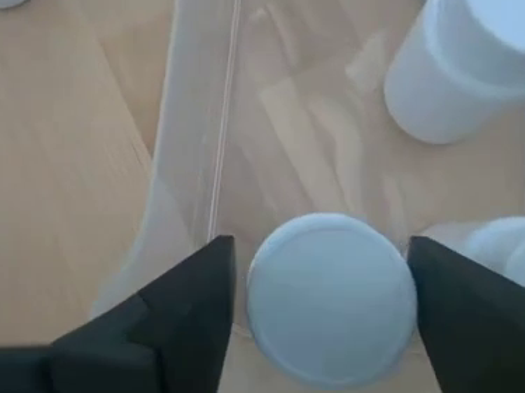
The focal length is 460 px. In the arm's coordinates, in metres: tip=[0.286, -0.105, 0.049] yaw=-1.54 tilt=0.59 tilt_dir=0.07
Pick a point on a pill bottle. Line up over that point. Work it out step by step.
Pill bottle: pixel (329, 298)
Where the gripper would land: (319, 272)
Offset right in the image ≈ 0.001 m
Offset up in the image ≈ -0.006 m
Image right, in the arm's axes = (cos(yaw), sin(yaw)) = (cos(-1.54), sin(-1.54)) = (0.031, -1.000)
Image up, in the arm's axes = (-sin(yaw), cos(yaw)) = (1.000, 0.031)
Move = offset right · image right + offset up · image up = 0.001 · (0.031, -1.000) + (-0.006) · (1.000, 0.031) = (-0.006, -0.001) m
Goal = tip + move = (0.286, -0.105) + (-0.006, -0.001) = (0.280, -0.106) m
Distance to move = √((-0.006)² + (-0.001)²) = 0.006 m
Lined up already (within 0.02 m)? 0.006 < 0.02, so yes
